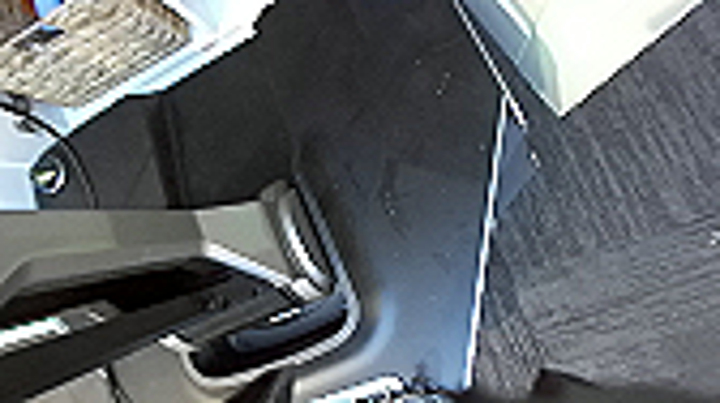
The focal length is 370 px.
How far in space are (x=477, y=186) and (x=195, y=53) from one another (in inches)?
23.70

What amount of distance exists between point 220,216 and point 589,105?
63.4cm

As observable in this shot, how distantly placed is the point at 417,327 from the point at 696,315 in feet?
1.685

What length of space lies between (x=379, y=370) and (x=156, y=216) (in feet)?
0.875

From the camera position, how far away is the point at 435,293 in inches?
14.72

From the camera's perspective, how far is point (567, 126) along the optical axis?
635mm

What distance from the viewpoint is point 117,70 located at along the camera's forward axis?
2.280 ft

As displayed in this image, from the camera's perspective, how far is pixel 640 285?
0.597 meters

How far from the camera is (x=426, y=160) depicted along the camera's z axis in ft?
1.292

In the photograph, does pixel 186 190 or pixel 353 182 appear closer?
pixel 353 182

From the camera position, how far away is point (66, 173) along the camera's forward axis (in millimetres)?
536

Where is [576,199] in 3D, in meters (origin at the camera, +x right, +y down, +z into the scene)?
(0.382, -0.009, 0.628)

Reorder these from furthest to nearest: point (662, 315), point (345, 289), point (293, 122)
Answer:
1. point (662, 315)
2. point (293, 122)
3. point (345, 289)

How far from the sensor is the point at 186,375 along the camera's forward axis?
0.438 metres

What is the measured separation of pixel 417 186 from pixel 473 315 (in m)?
0.138

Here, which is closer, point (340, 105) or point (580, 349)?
point (340, 105)

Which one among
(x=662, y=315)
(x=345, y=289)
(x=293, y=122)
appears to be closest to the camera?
(x=345, y=289)

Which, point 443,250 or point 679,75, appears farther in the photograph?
point 679,75

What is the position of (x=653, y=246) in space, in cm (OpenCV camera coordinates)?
(48.7, 6.7, 59.4)

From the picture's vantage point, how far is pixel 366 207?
0.406 metres

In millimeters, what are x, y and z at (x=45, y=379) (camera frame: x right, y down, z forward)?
(-124, 71, 151)

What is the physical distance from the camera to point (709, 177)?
577 mm

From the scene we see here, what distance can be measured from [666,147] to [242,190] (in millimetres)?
660
